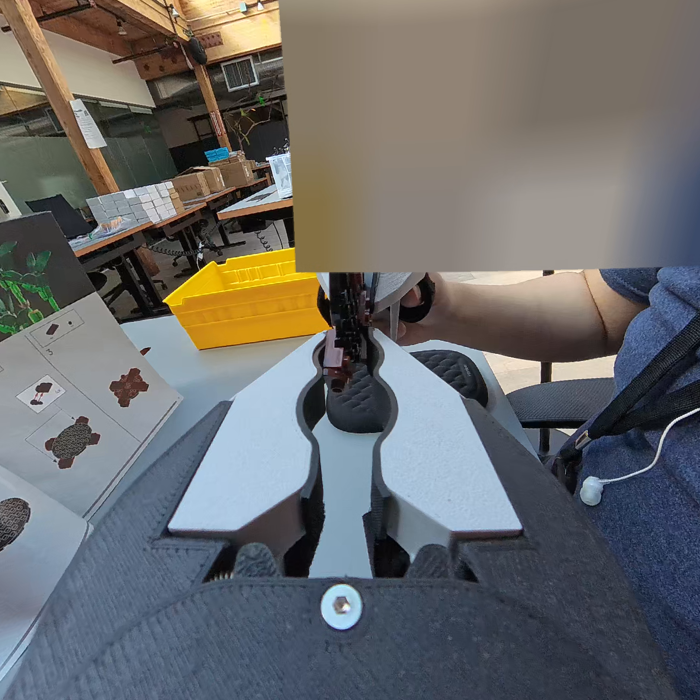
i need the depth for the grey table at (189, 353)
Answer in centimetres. 62.9 centimetres
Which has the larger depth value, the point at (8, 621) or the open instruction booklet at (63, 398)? the open instruction booklet at (63, 398)
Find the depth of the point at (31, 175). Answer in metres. 4.712 metres
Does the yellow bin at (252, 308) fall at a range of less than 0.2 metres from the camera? nope
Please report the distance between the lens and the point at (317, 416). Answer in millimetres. 109 millimetres
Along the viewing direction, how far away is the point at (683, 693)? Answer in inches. 6.7 inches
